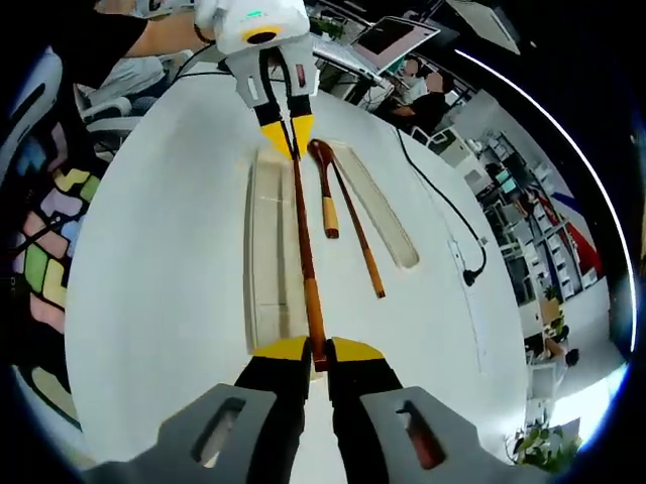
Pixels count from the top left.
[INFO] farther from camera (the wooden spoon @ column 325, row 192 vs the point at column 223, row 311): wooden spoon @ column 325, row 192
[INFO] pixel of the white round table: column 151, row 262
